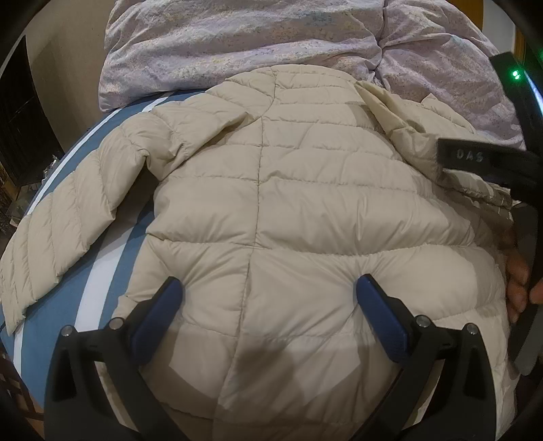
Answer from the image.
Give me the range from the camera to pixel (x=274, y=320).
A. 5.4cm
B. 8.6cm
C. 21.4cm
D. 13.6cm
B
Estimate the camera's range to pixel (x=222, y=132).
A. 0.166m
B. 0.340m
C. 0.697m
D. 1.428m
A
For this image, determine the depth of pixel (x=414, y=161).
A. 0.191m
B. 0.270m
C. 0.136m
C
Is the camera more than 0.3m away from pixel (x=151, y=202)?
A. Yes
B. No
B
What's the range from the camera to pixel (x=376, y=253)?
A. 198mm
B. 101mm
B
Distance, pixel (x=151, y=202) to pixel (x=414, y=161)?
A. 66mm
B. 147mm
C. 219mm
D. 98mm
C
